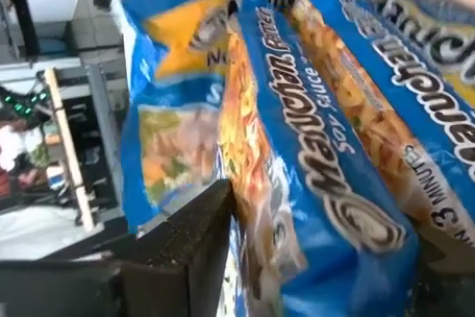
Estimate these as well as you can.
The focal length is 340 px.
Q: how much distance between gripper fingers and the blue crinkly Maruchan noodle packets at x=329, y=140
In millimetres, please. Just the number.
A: 37
